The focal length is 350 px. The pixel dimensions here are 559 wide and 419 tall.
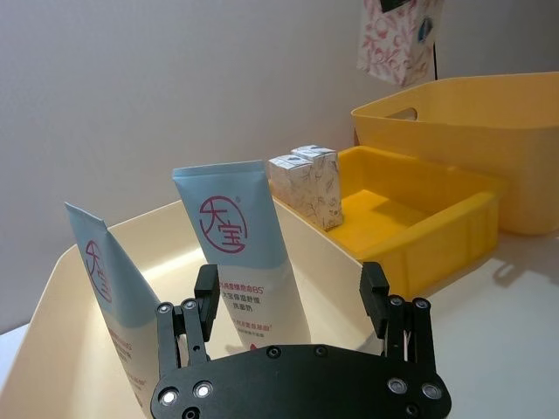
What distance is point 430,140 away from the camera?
382 mm

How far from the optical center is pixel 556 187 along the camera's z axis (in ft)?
1.007

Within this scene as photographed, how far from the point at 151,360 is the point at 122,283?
55 mm

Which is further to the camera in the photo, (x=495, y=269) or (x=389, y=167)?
(x=389, y=167)

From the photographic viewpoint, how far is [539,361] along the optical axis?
230 mm

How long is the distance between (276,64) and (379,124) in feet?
0.527

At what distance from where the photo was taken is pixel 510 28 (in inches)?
23.47

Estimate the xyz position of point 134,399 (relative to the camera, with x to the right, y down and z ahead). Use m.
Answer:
(-0.120, 0.157, 0.283)

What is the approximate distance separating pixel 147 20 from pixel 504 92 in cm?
48.8

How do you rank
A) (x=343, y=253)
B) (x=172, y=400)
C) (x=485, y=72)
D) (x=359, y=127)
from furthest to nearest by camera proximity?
(x=485, y=72) → (x=359, y=127) → (x=343, y=253) → (x=172, y=400)

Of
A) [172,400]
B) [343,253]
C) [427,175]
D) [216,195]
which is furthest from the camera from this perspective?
[427,175]

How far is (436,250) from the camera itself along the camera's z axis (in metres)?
0.300

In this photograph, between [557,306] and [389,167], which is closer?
[557,306]

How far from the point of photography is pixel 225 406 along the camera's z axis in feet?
0.346

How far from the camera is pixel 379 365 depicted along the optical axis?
0.116 metres

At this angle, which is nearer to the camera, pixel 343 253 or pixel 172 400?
pixel 172 400

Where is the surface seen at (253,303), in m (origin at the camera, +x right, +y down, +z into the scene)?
(-0.016, 0.059, 0.221)

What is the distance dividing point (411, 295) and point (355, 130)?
28.2cm

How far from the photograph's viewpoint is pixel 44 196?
0.404m

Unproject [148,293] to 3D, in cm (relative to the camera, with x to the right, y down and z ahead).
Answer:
(-7.2, 4.6, 19.0)

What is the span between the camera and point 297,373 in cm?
11.5

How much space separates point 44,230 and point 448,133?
476 mm

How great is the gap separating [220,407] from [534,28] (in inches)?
31.63
